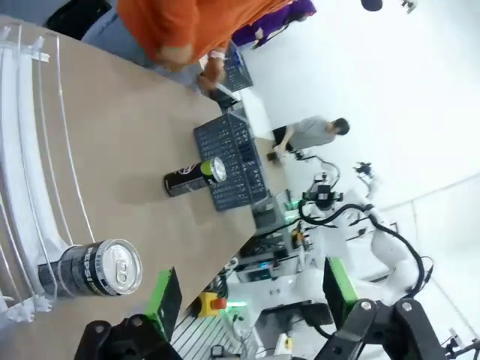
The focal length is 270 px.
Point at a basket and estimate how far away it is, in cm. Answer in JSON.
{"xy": [223, 138], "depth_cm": 80.5}
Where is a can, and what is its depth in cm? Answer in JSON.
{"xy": [202, 174], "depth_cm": 56.7}
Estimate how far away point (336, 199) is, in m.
1.006
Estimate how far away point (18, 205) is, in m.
0.255
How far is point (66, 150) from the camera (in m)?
0.359
